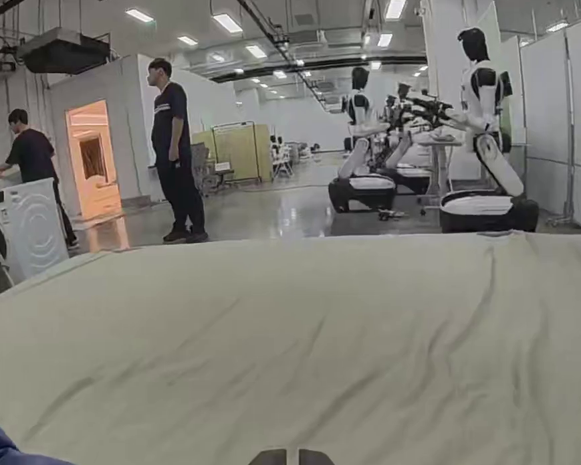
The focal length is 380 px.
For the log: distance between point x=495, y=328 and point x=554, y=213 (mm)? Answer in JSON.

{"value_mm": 3486}

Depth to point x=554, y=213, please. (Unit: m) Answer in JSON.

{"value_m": 3.151}

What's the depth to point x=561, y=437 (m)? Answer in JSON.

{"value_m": 0.282}

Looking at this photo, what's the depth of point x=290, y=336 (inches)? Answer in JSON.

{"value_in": 22.6}

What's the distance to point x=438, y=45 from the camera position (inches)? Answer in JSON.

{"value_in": 211.5}

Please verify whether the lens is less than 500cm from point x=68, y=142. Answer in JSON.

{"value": false}

